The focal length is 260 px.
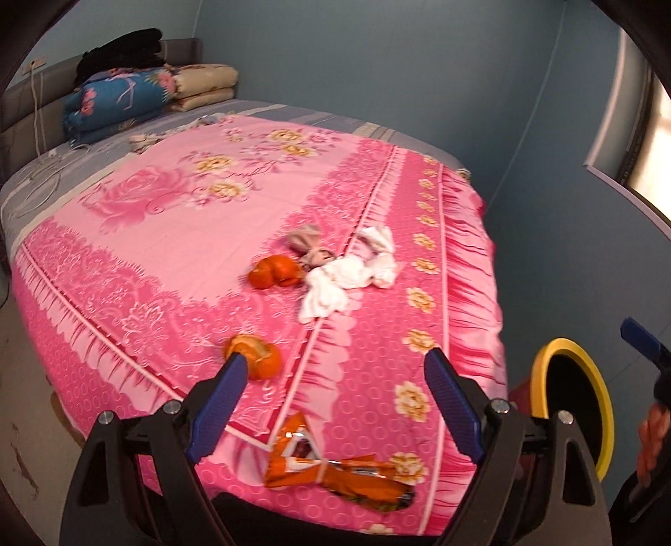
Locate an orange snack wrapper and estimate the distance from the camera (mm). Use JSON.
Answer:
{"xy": [331, 466], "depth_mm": 180}

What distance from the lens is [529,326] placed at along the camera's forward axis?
2.419 ft

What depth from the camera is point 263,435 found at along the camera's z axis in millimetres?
214

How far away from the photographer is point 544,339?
62.4 cm

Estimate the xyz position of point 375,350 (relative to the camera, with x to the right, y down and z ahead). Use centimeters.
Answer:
(5.1, 8.1, 31.9)

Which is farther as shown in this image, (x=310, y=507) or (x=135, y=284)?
(x=135, y=284)

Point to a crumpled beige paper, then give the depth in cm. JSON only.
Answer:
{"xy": [308, 244], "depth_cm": 39.9}

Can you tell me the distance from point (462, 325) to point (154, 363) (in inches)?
17.15

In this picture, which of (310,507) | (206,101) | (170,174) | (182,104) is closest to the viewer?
(310,507)

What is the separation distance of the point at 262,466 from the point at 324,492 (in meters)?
0.065

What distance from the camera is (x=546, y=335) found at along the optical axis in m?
0.619

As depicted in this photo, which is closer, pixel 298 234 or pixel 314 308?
pixel 314 308

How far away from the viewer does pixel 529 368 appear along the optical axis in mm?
638

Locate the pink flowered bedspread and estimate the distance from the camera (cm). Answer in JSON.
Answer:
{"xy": [175, 235], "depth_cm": 38.8}

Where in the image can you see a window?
(629, 139)

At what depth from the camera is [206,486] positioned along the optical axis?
164 millimetres

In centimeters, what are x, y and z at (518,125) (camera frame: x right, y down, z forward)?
(115.8, -101.6, 108.6)

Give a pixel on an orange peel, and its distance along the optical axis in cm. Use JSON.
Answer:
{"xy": [255, 357], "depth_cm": 24.2}

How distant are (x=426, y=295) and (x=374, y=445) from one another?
0.258m

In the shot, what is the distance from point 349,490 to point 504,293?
1.149 m

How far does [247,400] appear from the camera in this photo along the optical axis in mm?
238

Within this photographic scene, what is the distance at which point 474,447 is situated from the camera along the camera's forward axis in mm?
61
